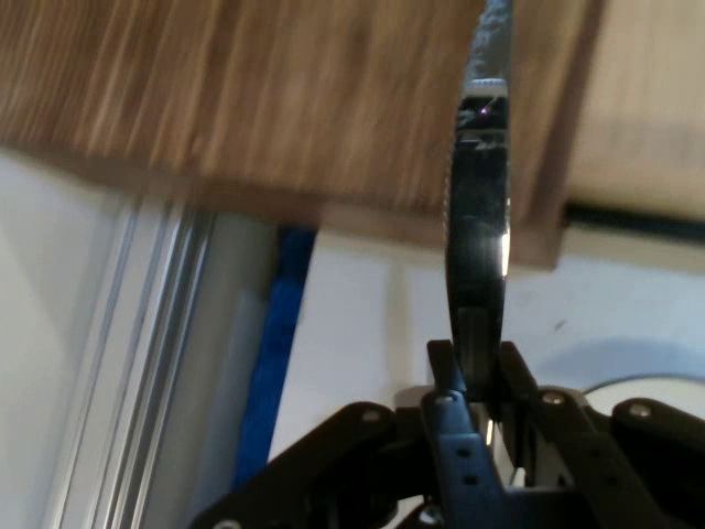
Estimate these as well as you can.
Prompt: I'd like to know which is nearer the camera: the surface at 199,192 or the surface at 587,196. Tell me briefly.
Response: The surface at 587,196, it seems.

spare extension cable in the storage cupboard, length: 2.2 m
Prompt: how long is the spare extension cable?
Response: 2.2 m

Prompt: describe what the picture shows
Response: A black robot gripper holds a knife-like utensil with a dark handle, pointing up over a brown wooden board, with a white surface, a blue strip and metal rails nearby.

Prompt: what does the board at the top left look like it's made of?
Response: It looks like brown wood with a visible grain.

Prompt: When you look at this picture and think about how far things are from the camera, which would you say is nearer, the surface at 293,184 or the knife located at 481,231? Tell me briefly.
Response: The knife located at 481,231.

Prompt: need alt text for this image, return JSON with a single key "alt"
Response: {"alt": "Wrist camera view of a black gripper holding a dark-handled utensil over a wooden board"}

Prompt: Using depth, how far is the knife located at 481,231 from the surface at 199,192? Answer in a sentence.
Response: They're about 0.366 m apart.

